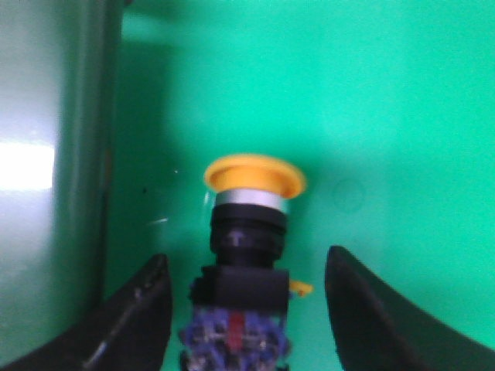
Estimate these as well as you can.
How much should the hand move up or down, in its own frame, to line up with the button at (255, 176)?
1.1 inches up.
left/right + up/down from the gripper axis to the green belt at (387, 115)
2.6 inches to the right and 1.3 inches up.
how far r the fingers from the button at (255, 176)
1.3 inches.
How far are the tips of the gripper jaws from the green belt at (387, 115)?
4.5 inches.
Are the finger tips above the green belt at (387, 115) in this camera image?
No.
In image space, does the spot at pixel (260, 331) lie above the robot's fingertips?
No.
